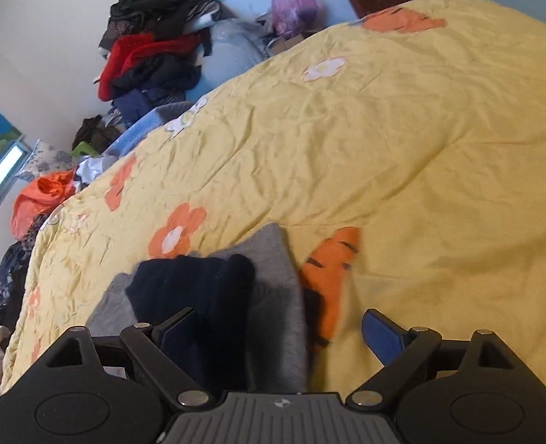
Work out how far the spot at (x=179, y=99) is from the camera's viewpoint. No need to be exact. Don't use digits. One hundred fifty-one centimetres
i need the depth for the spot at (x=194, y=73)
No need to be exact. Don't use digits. One hundred forty-eight centimetres
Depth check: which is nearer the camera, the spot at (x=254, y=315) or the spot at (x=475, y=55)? The spot at (x=254, y=315)
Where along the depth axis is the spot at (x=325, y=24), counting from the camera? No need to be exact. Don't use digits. One hundred sixty-nine centimetres
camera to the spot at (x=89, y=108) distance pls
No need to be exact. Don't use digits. Two hundred twenty-two centimetres
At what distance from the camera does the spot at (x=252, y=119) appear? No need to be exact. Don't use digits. Thirty-six centimetres
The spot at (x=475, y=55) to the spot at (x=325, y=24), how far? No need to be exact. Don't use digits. One hundred ninety-one centimetres
